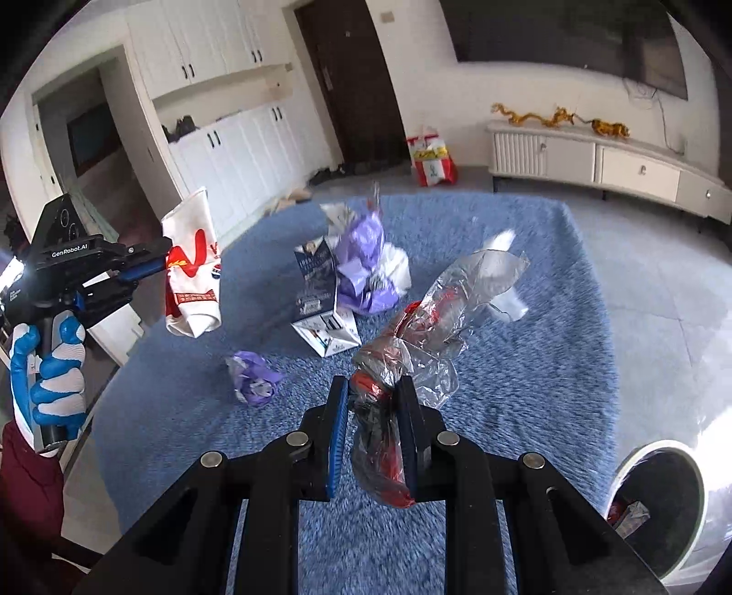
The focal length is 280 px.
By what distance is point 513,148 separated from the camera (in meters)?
1.195

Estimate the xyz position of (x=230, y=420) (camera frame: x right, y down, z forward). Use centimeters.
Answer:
(-12.6, 9.7, 21.6)

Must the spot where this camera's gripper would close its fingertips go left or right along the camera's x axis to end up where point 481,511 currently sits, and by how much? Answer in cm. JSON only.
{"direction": "right", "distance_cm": 2.4}

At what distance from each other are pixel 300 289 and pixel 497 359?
0.766ft

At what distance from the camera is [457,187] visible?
1.571 m

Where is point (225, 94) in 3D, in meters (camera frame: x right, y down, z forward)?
(-1.284, -1.905, 1.679)

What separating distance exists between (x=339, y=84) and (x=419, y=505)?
3.035 metres

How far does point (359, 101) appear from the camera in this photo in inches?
84.17

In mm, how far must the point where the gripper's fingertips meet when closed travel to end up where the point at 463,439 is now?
59

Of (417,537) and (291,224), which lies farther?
(291,224)

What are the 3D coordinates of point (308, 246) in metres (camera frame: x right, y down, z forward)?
(-0.070, -0.072, 0.302)

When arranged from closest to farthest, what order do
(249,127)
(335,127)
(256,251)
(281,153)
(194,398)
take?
(194,398) → (256,251) → (249,127) → (281,153) → (335,127)

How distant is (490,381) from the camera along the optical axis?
18.5cm

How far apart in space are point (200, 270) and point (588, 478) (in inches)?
12.37

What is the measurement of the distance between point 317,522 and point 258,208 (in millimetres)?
2397

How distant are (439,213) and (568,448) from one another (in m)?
0.332

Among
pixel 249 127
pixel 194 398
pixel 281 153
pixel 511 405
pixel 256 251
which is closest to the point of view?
pixel 511 405

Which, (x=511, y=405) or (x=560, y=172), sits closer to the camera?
(x=511, y=405)

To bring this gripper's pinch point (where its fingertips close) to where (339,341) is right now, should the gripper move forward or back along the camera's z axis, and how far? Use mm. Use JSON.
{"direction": "forward", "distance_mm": 105}

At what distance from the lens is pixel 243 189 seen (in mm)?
1948

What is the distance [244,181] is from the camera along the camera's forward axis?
6.349 ft

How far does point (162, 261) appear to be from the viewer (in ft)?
0.624

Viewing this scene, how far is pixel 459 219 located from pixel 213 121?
2.451 metres

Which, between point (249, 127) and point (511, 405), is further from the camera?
point (249, 127)

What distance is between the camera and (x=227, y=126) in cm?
162.1

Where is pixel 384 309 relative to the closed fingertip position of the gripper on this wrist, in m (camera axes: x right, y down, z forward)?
(0.010, -0.039, 0.129)

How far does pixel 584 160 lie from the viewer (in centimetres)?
101.7
